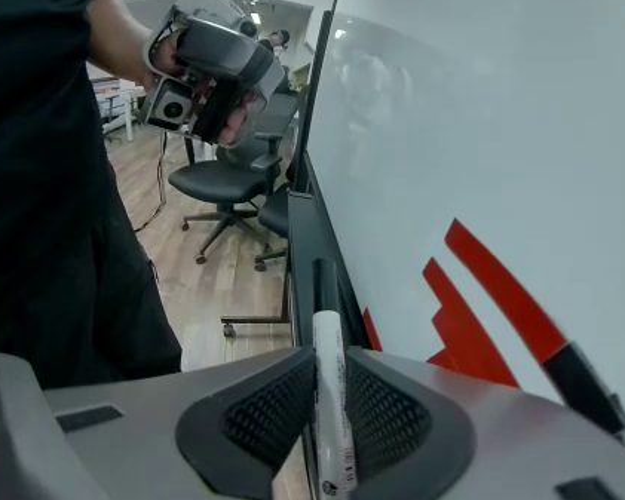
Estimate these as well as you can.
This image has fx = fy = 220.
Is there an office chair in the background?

Yes, there is.

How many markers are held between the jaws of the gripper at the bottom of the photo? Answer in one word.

One

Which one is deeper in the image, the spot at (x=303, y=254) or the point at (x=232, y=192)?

That's the point at (x=232, y=192).

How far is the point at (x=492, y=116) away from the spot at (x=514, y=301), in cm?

Around 6.8 cm.

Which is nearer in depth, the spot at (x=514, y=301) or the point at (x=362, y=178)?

The spot at (x=514, y=301) is the nearer one.

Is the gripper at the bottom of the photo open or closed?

The gripper is closed around a marker.

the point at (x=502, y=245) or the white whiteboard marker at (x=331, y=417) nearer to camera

I'd say the point at (x=502, y=245).

